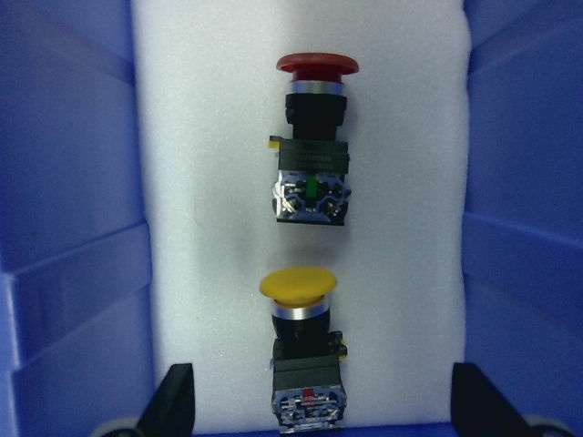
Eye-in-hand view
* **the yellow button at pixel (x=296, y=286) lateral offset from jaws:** Left: 1 centimetre
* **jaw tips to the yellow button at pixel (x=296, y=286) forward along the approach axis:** 5 centimetres
